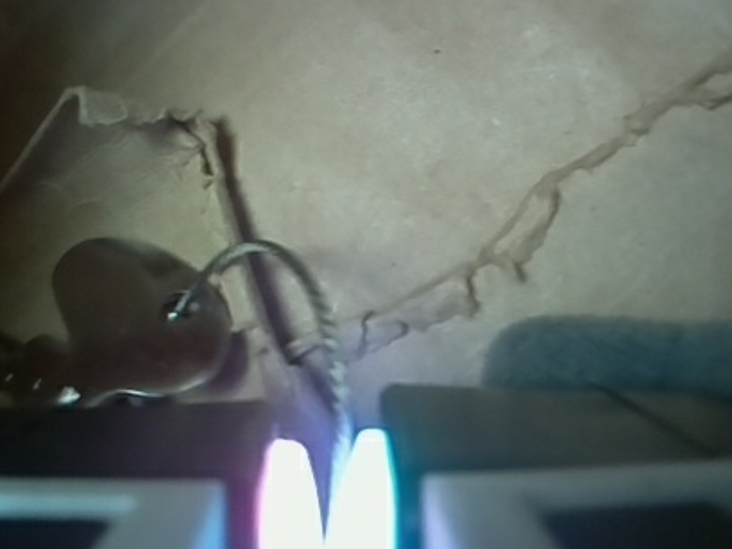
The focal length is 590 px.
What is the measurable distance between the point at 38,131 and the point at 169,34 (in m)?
0.030

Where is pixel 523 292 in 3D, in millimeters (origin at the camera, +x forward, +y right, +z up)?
(76, 20, -2)

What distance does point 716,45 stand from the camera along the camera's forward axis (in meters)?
0.069

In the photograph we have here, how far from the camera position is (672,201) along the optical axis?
0.232 feet

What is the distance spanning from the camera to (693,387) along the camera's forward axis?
0.229 ft

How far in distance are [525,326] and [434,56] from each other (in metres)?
0.038

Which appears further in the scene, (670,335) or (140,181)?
(140,181)

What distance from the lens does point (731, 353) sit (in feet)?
0.225

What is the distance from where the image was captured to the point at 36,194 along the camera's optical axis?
99mm

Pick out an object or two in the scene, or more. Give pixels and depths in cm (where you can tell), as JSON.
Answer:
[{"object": "thin wire ring", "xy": [321, 297]}, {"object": "flat key", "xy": [136, 317], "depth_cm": 9.0}]

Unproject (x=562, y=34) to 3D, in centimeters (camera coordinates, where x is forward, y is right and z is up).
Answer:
(7.5, 2.5, 3.0)

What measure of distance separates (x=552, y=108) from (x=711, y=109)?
0.018 m

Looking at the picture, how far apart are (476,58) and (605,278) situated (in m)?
0.032

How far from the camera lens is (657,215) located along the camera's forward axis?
71 mm

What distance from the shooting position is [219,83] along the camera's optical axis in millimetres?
90

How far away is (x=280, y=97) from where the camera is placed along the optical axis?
3.42 inches
